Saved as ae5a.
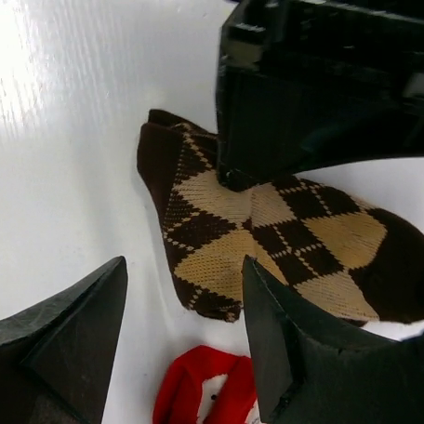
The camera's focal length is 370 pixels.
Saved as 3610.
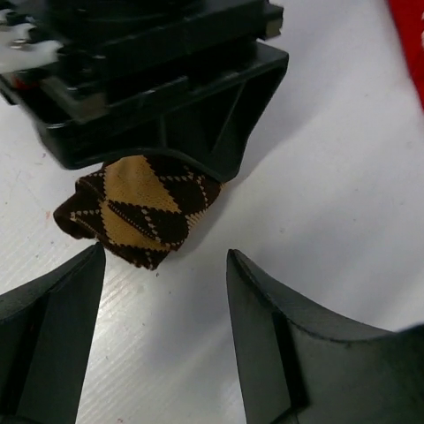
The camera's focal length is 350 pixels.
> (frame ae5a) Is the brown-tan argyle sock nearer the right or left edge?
right
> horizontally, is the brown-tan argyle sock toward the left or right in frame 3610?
left
